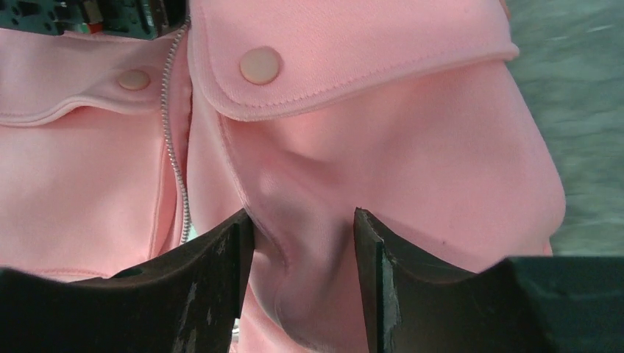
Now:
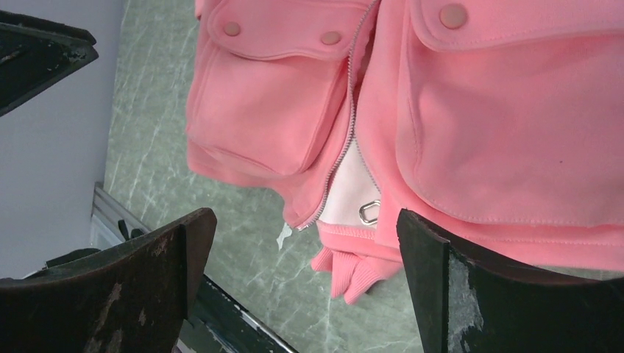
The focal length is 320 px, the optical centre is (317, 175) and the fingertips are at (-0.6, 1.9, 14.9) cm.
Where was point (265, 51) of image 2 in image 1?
[33, 111]
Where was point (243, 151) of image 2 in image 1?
[46, 263]
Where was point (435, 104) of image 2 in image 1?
[277, 184]
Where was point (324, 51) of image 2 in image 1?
[127, 100]
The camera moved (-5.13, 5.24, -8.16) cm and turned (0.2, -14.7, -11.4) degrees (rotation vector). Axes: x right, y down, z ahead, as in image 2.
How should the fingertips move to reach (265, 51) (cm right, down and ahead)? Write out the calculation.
Match in image 1: (33, 111)
Lens distortion: small
With the camera's turn undone = (33, 111) rotated by (-0.2, 14.7, 11.4) degrees = (169, 83)
Shift in x = 169 - 265 = -96 px
Pixels from centre = 169 - 317 = -148 px
Depth = (focal length * move right - pixels from centre * move ahead) / shift = (320 * (-5.13) - (-148) * (-8.16)) / (-96) = (-1641.6 - 1207.68) / (-96) = -2849.28 / (-96) = 29.7 cm
Right of the camera = (x - centre x) * depth / focal length = (265 - 317) * 29.7 / 320 = -4.8 cm
Down from the camera = (y - centre y) * depth / focal length = (51 - 175) * 29.7 / 320 = -11.5 cm
From the fingertips = (right, down, depth) - fingertips = (-4.8, -11.5, 29.7) - (-0.6, 1.9, 14.9) = (-4.2, -13.4, 14.8) cm
Would closing now pinch that exact spot? no
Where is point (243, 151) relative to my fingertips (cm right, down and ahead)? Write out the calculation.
Match in image 1: (46, 263)
Lens distortion: small
With the camera's turn undone = (46, 263) rotated by (-0.2, 14.7, 11.4) degrees = (154, 211)
Shift in x = 154 - 243 = -89 px
Pixels from centre = 154 - 317 = -163 px
Depth = (focal length * move right - pixels from centre * move ahead) / shift = (320 * (-5.13) - (-163) * (-8.16)) / (-89) = (-1641.6 - 1330.08) / (-89) = -2971.68 / (-89) = 33.4 cm
Right of the camera = (x - centre x) * depth / focal length = (243 - 317) * 33.4 / 320 = -7.7 cm
Down from the camera = (y - centre y) * depth / focal length = (151 - 175) * 33.4 / 320 = -2.5 cm
From the fingertips = (right, down, depth) - fingertips = (-7.7, -2.5, 33.4) - (-0.6, 1.9, 14.9) = (-7.1, -4.4, 18.5) cm
Would closing now pinch that exact spot? no
